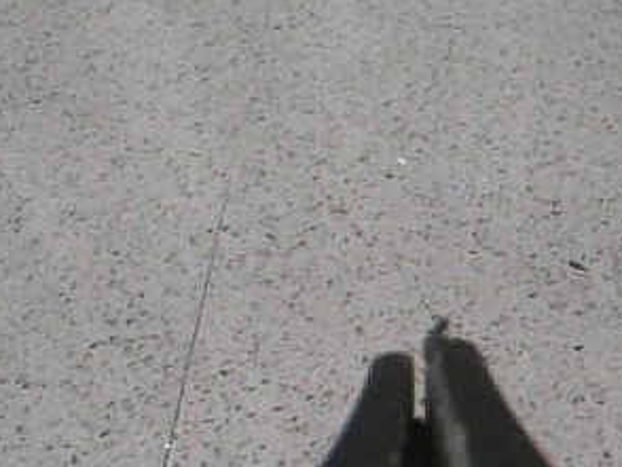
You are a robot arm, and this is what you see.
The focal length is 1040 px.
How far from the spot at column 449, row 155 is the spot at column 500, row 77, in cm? 5.2 cm or so.
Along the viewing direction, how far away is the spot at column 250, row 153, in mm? Around 400 mm.
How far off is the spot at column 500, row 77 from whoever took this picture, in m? I'd say 0.414 m.
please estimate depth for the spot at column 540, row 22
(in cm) I'd say 43.6 cm.
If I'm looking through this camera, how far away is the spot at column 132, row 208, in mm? Estimated at 386 mm.
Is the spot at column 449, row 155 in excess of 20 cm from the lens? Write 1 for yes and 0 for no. 1
